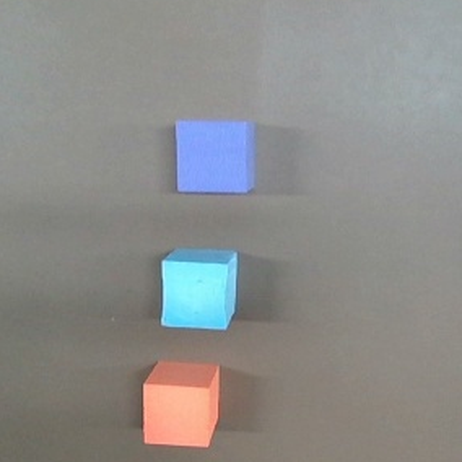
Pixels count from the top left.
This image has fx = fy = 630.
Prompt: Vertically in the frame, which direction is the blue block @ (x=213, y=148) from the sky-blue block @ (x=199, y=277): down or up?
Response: up

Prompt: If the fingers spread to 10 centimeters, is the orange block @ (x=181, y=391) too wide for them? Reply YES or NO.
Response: NO.

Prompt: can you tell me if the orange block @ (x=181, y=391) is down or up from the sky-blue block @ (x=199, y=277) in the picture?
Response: down

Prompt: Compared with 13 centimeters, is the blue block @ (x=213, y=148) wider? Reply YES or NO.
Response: NO.

